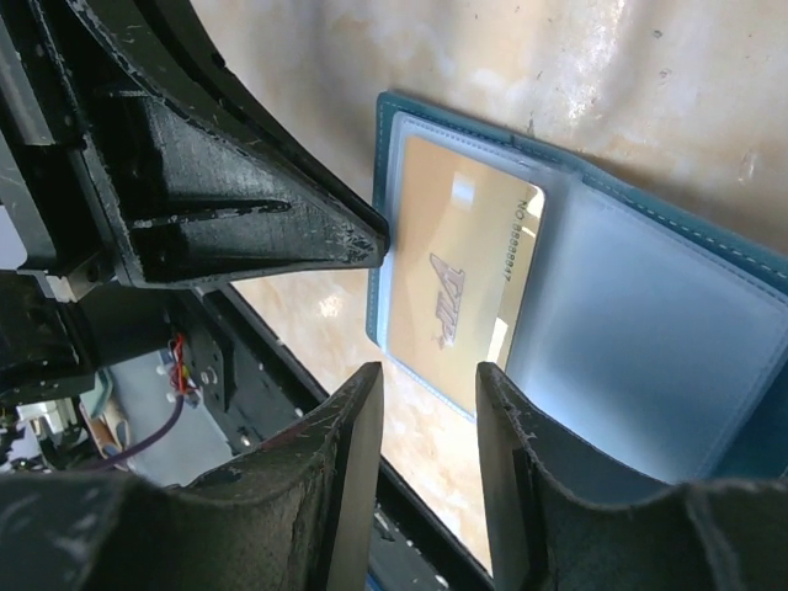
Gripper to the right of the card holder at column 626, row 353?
no
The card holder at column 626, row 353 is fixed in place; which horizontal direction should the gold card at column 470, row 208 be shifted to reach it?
right
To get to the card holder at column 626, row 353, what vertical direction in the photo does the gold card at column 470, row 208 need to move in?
down
